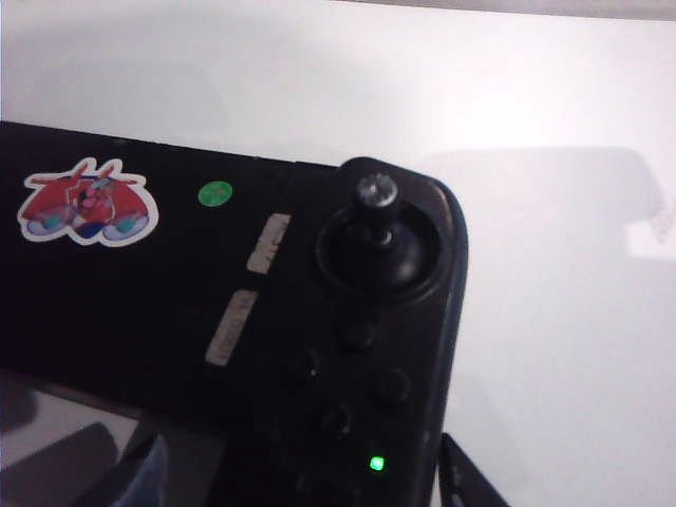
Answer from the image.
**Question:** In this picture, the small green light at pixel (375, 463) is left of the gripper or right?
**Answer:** right

